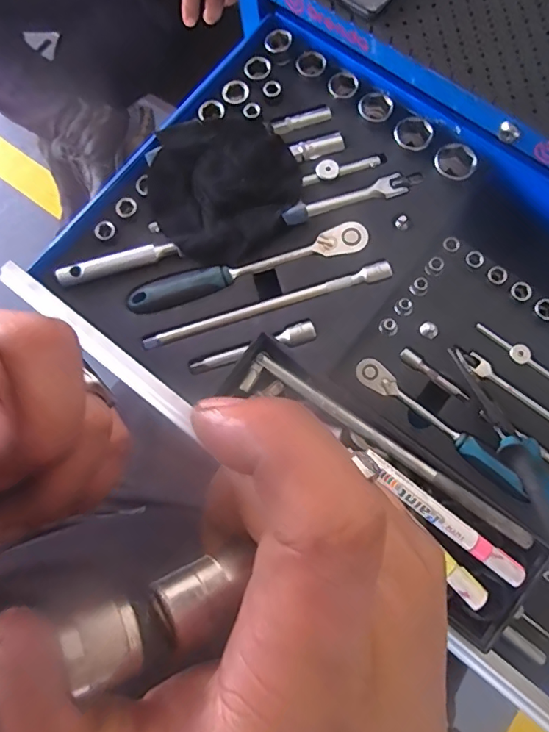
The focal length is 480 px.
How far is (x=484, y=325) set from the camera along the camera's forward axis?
0.446 metres

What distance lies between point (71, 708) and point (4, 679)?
0.049ft

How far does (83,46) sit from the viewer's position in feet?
3.242

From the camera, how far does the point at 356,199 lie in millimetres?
475

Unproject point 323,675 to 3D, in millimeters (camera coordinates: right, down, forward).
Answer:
(9, 57, 94)

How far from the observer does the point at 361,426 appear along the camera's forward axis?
0.389 m

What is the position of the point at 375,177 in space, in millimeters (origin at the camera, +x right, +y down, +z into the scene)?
(105, -195, 477)

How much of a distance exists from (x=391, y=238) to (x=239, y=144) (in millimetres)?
184

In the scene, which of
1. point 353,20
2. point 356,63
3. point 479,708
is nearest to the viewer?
point 353,20

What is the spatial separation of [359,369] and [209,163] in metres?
0.256

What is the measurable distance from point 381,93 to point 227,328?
0.293 meters

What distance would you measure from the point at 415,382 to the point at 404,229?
15.6cm

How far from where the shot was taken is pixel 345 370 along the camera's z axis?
0.447 m

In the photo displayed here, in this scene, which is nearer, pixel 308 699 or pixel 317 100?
pixel 308 699

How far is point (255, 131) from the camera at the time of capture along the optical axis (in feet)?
1.606

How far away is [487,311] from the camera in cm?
44.6

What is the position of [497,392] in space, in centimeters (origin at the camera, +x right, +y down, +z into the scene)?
(20.2, 2.3, 42.7)

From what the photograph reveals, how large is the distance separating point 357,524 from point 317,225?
1.379 feet

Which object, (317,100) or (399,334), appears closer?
(399,334)

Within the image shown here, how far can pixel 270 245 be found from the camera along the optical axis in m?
0.474

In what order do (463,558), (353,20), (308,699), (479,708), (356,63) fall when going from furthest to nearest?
(479,708), (356,63), (353,20), (463,558), (308,699)

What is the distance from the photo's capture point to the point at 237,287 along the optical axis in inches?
18.63
